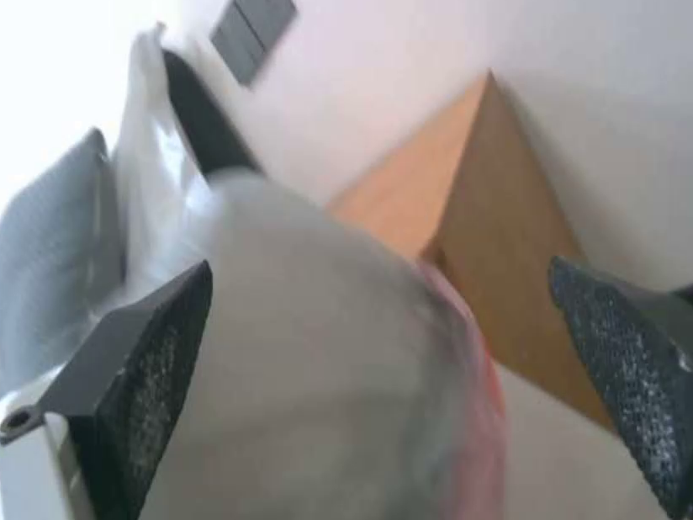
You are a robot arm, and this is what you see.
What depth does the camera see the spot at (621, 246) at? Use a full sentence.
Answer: From the viewpoint of this photo, the spot at (621, 246) is 62.5 centimeters away.
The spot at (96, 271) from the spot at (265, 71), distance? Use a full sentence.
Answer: The segment joining the spot at (96, 271) and the spot at (265, 71) has a length of 39.5 centimeters.
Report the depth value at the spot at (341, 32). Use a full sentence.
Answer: Looking through the camera, the spot at (341, 32) is about 65.0 centimeters away.
